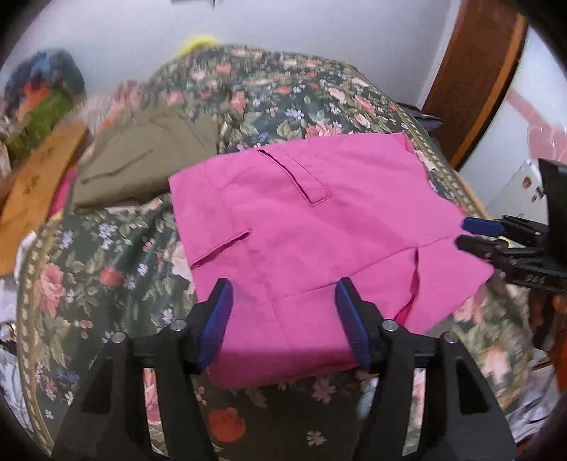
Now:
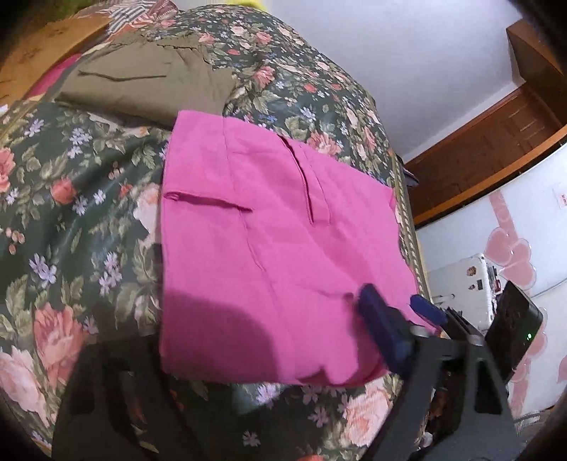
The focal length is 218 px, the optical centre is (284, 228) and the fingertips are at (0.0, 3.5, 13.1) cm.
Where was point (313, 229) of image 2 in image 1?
[316, 211]
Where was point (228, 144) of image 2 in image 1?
[214, 185]
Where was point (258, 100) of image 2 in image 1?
[244, 125]
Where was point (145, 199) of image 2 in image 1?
[177, 256]
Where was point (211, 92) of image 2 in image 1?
[197, 141]
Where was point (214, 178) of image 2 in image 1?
[214, 223]
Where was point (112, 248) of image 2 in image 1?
[165, 305]
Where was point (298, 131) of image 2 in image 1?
[293, 133]
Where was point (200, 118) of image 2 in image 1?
[187, 175]
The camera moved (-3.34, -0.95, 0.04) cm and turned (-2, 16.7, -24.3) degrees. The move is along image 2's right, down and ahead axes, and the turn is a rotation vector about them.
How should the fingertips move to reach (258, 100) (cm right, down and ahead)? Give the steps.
In image 1: (244, 125)
Lens distortion: too large to triangulate
Depth ~ 27.5 cm
Right of the camera ~ -3.8 cm
Down from the camera ~ -18.6 cm
From the fingertips = (right, down, depth) - fingertips = (-3.8, -18.6, 27.5) - (0.0, 3.5, 13.1) = (-3.8, -22.1, 14.4) cm
Would closing now pinch that exact spot? no
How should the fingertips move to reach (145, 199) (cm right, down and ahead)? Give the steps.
In image 1: (177, 256)
Lens distortion: too large to triangulate
Depth ~ 13.4 cm
Right of the camera ~ -10.1 cm
Down from the camera ~ -2.1 cm
From the fingertips = (right, down, depth) - fingertips = (-10.1, -2.1, 13.4) - (0.0, 3.5, 13.1) = (-10.1, -5.6, 0.3) cm
Would closing now pinch that exact spot? no
